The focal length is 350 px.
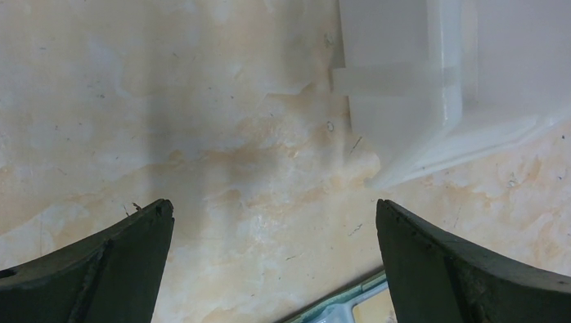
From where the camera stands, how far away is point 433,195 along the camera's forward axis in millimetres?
245

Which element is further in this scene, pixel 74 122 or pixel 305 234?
pixel 305 234

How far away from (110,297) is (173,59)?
0.111 meters

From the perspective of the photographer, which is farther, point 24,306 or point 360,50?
point 360,50

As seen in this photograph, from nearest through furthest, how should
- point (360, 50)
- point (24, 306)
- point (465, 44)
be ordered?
point (24, 306) → point (360, 50) → point (465, 44)

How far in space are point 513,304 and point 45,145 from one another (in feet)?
0.568

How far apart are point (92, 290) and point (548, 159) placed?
328mm

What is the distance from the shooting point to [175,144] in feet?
0.563

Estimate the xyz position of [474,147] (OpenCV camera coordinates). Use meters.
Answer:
(0.102, -0.007, 0.194)

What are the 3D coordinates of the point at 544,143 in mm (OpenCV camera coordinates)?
(202, -14, 281)

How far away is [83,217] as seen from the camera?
0.161 m

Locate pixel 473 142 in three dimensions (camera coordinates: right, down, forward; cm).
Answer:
(9.9, -1.0, 19.0)

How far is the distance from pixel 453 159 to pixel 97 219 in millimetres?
184

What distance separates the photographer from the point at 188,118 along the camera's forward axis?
6.78 inches

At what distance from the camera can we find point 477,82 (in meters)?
0.238

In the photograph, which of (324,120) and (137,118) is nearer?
(137,118)

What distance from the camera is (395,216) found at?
0.131m

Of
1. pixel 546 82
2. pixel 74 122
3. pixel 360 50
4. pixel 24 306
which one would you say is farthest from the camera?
pixel 546 82

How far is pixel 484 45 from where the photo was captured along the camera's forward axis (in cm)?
22.8

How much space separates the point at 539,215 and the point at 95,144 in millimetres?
331

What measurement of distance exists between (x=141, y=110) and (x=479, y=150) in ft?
0.589

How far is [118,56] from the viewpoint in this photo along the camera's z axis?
155 millimetres

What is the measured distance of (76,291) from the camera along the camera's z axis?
77 mm
